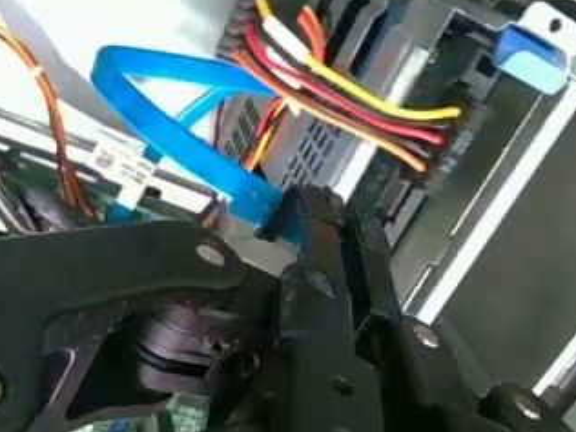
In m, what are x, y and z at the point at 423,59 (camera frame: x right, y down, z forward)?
(0.033, -0.037, 0.178)

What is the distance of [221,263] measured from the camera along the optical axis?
11.1 centimetres

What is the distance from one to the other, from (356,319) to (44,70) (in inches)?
8.81

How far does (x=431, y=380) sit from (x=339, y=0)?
6.52 inches

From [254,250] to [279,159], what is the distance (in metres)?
0.123

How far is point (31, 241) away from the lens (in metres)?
0.093

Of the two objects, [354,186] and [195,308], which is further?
[354,186]

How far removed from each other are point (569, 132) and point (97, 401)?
218 millimetres

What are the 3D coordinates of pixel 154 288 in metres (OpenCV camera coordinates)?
(-0.018, 0.010, 0.098)

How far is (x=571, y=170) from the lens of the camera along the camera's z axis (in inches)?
10.11

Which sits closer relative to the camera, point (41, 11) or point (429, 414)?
point (429, 414)

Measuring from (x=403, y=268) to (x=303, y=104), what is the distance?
5.4 cm

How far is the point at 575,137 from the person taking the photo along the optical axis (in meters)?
0.262

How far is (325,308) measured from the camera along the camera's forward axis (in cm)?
10.8

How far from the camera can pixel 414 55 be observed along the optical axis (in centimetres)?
17.9

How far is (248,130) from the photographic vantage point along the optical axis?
0.874 ft

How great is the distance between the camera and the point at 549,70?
16.8 centimetres

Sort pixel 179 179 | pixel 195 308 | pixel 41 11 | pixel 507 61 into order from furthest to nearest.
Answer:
pixel 179 179 → pixel 41 11 → pixel 507 61 → pixel 195 308

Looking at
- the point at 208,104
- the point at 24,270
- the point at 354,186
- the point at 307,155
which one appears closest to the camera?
the point at 24,270

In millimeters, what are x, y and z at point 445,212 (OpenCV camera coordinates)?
(41, -1, 192)

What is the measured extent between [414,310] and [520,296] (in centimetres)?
6.7

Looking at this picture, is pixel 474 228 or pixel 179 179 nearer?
pixel 474 228

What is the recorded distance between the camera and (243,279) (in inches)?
4.45
